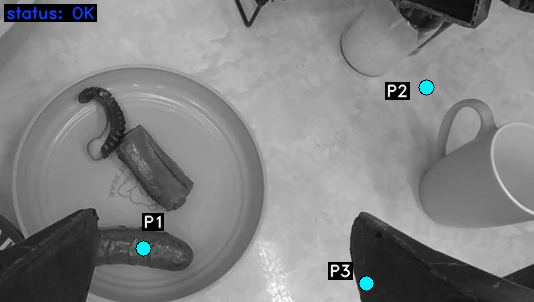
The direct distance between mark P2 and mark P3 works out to 42.0 cm.
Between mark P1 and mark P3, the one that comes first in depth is mark P3.
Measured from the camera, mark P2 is 51.2 cm away.
